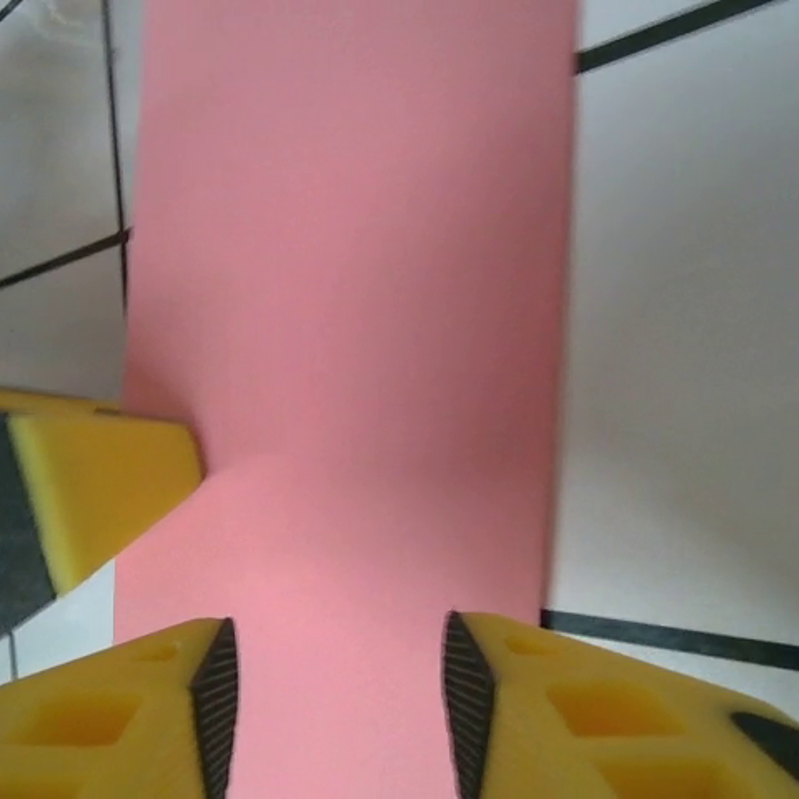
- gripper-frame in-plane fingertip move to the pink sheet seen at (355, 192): right 0.4 cm, up 5.0 cm
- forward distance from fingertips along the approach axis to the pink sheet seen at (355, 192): 8.5 cm
